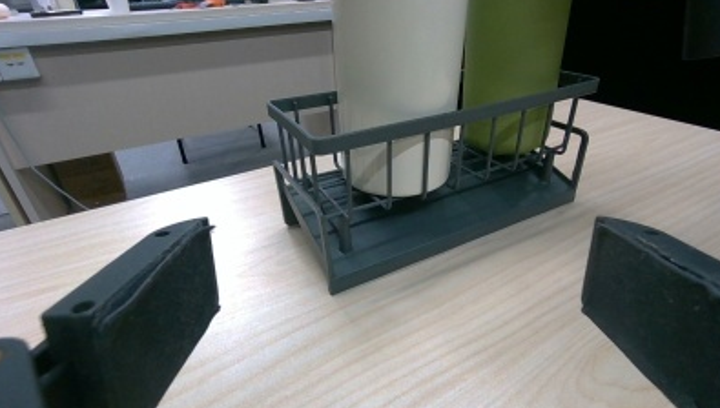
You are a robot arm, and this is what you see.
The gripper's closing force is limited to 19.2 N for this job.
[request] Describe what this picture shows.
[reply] Two cylindrical containers, one off-white and one green, stand in a dark grey rack on a light wooden table, with dark gripper fingers at either side of the view.
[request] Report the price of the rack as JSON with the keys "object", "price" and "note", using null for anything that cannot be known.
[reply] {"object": "rack", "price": null, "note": "The price can't be told from the photo."}
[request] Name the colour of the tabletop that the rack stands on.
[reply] Light wood, pale beige
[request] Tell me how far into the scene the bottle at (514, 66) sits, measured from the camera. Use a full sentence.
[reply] From the viewpoint of this photo, the bottle at (514, 66) is 275 millimetres away.
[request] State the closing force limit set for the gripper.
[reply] 19.2 N
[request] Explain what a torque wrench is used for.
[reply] A torque wrench is used to tighten a bolt or nut to a specific torque.
